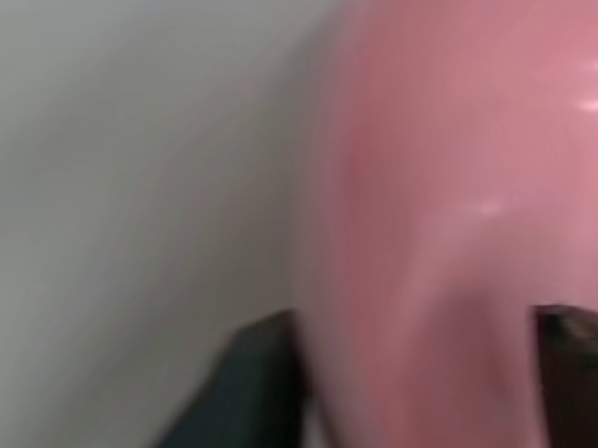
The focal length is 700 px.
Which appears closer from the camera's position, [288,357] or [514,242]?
[288,357]

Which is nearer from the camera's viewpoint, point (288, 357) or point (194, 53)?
point (288, 357)

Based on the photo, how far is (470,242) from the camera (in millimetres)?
117

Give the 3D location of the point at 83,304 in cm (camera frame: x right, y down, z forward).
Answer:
(-3.4, 1.3, 11.3)

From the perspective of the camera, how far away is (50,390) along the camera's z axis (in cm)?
10.7

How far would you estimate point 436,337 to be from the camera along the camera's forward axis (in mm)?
104

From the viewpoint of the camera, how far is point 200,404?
0.238 ft

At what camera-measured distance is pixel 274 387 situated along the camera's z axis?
77mm

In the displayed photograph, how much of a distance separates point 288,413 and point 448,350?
35 mm

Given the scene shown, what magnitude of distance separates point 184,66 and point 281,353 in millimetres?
70

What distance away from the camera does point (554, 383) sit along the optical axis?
3.30 inches

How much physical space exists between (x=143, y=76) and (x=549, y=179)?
3.02 inches

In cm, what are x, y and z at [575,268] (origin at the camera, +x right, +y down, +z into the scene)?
(5.0, 0.8, 12.2)

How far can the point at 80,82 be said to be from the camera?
127 mm

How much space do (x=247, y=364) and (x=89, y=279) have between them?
0.153 ft

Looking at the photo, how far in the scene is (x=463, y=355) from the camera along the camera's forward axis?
0.104m

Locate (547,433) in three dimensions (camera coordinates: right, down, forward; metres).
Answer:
(0.031, 0.026, 0.084)

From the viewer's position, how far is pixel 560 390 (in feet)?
0.269

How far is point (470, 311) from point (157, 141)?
61mm

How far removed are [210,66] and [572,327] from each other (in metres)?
0.081
